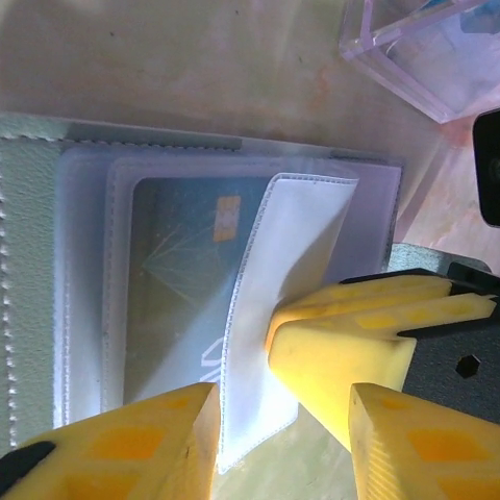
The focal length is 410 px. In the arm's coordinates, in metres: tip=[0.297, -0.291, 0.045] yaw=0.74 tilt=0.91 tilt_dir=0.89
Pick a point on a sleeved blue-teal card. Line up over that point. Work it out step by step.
Sleeved blue-teal card: at (179, 280)
Spot straight below the gripper: (210, 337)
Gap right in the image ≈ -0.008 m
Gap up in the image ≈ 0.019 m
Image right, in the arm's axes = (cos(yaw), sin(yaw)) = (cos(0.74), sin(0.74)) = (0.738, 0.674)
Image up, in the arm's axes = (-sin(yaw), cos(yaw)) = (-0.674, 0.738)
Move = gap right × image right + gap up × image up = -0.008 × (0.738, 0.674) + 0.019 × (-0.674, 0.738) = (-0.019, 0.009) m
Target = tip + move = (0.297, -0.291) + (-0.019, 0.009) = (0.278, -0.282) m
Distance to move = √((-0.019)² + 0.009²) = 0.021 m
Lined up before the move (within 0.02 m)? 0.021 ≥ 0.02, so no
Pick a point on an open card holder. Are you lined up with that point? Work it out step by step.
Open card holder: at (18, 271)
Spot straight below the gripper: (210, 337)
Gap right in the image ≈ -0.038 m
Gap up in the image ≈ 0.031 m
Image right, in the arm's axes = (cos(yaw), sin(yaw)) = (cos(0.74), sin(0.74)) = (0.738, 0.674)
Image up, in the arm's axes = (-sin(yaw), cos(yaw)) = (-0.674, 0.738)
Move = gap right × image right + gap up × image up = -0.038 × (0.738, 0.674) + 0.031 × (-0.674, 0.738) = (-0.049, -0.003) m
Target = tip + move = (0.297, -0.291) + (-0.049, -0.003) = (0.248, -0.294) m
Distance to move = √((-0.049)² + (-0.003)²) = 0.049 m
Lined up (within 0.02 m)? 0.049 ≥ 0.02, so no
